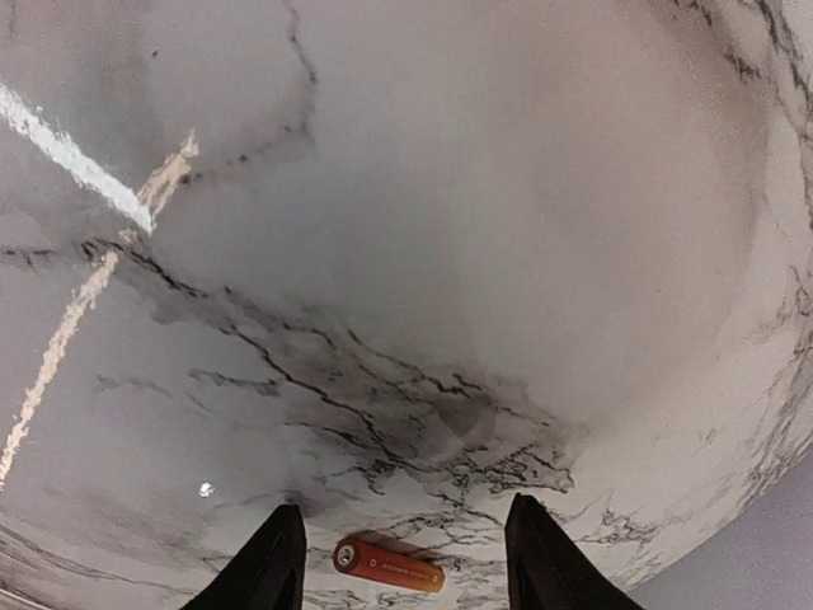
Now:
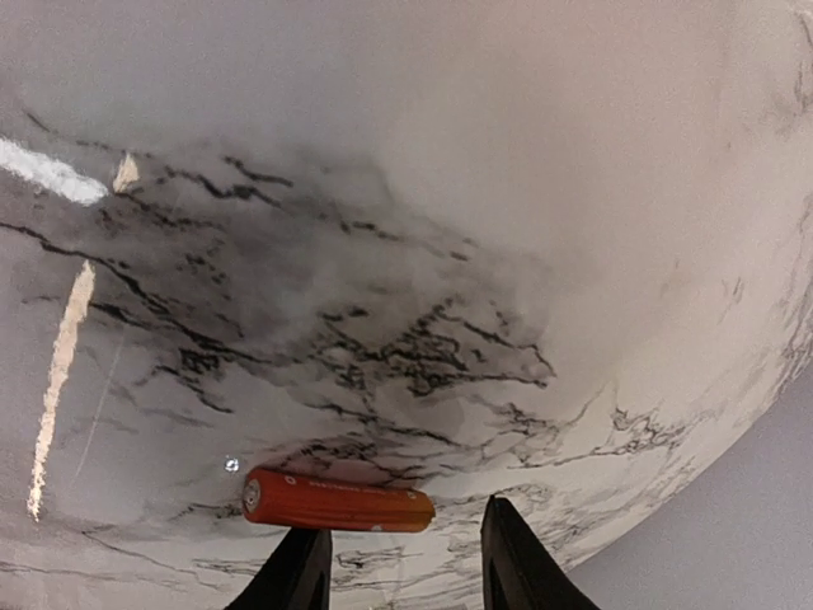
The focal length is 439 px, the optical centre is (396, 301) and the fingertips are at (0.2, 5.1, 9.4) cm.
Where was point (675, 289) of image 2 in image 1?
[663, 438]
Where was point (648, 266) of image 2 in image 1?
[648, 426]
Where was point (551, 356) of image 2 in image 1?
[575, 476]
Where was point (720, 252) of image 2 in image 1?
[700, 414]
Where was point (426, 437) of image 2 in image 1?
[484, 518]
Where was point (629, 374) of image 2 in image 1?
[622, 488]
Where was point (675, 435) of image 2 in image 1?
[647, 533]
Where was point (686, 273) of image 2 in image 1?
[673, 429]
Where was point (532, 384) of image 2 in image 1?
[559, 491]
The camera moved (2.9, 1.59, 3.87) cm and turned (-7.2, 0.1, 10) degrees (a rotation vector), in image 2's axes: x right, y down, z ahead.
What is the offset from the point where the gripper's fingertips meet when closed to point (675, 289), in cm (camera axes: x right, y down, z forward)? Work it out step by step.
In image 1: (663, 438)
Lens distortion: too large to triangulate
Estimated depth ≈ 8.3 cm
Right of the camera ≈ 6.1 cm
Down from the camera ≈ -0.3 cm
Offset = (right, down, depth) - fingertips = (6.1, -0.3, 8.3) - (0.2, 5.1, 9.4) = (5.9, -5.4, -1.1) cm
Is that point where the fingertips would close? no
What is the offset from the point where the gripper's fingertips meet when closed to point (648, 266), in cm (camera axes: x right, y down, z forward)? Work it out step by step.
In image 1: (648, 426)
Lens distortion: too large to triangulate
Estimated depth ≈ 7.4 cm
Right of the camera ≈ 4.8 cm
Down from the camera ≈ -0.7 cm
Offset = (right, down, depth) - fingertips = (4.8, -0.7, 7.4) - (0.2, 5.1, 9.4) = (4.6, -5.8, -2.0) cm
Is that point where the fingertips would close? no
